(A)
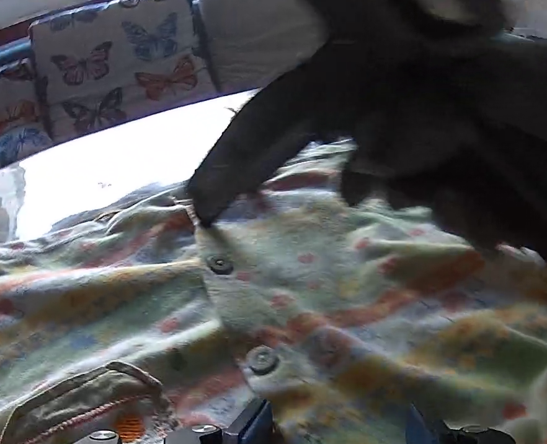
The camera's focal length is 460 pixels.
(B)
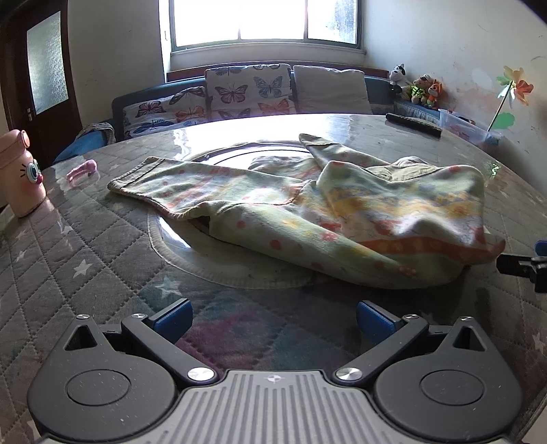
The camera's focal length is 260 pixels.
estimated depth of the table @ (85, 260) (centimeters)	20.3
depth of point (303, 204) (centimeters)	24.4
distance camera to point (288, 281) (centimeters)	18.8
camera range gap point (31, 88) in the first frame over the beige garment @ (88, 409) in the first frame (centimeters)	125.0
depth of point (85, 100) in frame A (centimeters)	148.7
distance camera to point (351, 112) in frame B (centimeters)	169.7
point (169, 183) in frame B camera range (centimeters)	31.2
